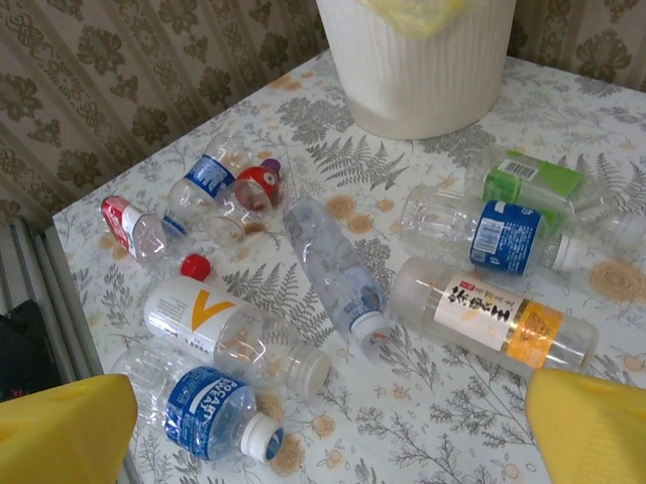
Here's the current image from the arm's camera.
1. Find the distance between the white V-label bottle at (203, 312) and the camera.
35.0 cm
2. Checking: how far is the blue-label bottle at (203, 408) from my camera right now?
29.7 cm
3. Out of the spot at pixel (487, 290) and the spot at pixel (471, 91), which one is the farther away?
The spot at pixel (471, 91)
